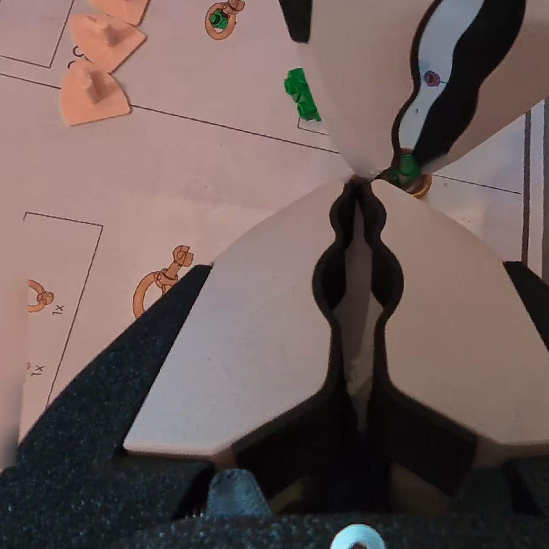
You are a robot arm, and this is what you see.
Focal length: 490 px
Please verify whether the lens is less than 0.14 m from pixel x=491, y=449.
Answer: Yes
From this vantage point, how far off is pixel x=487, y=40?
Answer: From where the picture was taken, pixel x=487, y=40 is about 0.098 m away.
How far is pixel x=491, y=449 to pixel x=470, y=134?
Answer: The distance of pixel x=491, y=449 from pixel x=470, y=134 is about 0.080 m.
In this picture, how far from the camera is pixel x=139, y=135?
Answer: The depth of pixel x=139, y=135 is 0.140 m.
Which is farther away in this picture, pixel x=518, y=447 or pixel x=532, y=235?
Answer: Between pixel x=518, y=447 and pixel x=532, y=235, the more distant from the lens is pixel x=532, y=235.
